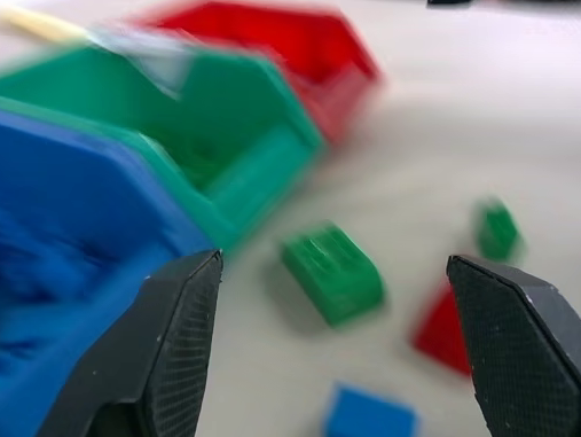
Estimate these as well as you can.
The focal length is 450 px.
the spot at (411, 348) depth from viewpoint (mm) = 201
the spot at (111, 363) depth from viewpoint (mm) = 61
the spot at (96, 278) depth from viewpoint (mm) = 226
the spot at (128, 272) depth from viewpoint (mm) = 180
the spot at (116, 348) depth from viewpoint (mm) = 64
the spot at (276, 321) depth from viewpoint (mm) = 218
